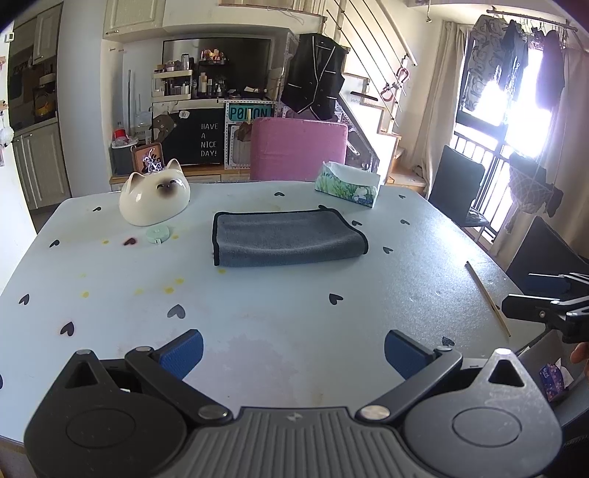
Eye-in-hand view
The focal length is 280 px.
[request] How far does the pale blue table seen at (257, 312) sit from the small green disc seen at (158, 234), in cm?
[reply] The distance is about 27.2 centimeters.
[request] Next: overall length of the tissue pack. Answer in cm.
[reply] It's 17.1 centimeters long.
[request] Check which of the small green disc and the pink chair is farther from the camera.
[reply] Looks like the pink chair.
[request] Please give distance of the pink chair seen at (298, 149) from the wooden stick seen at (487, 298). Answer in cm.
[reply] Roughly 173.3 centimeters.
